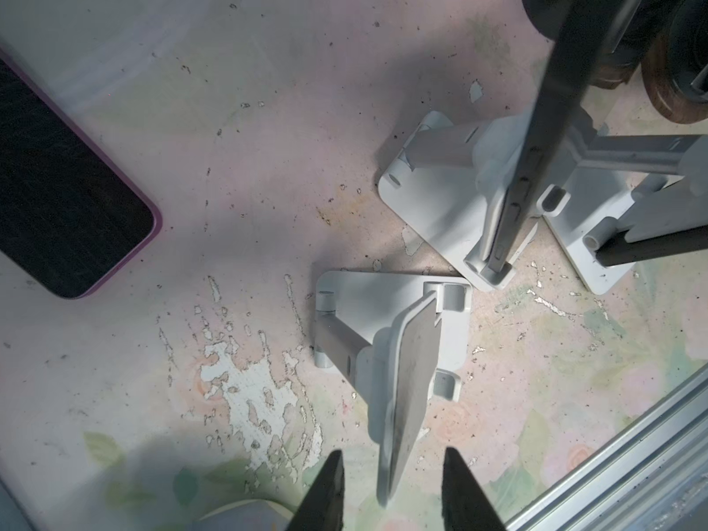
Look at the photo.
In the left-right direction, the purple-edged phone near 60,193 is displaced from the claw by 177 millimetres left.
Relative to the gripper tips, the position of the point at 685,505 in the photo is lower.
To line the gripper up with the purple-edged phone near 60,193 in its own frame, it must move 60 millimetres up.
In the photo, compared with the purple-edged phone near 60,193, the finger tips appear lower.
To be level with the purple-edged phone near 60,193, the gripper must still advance 108 millimetres.
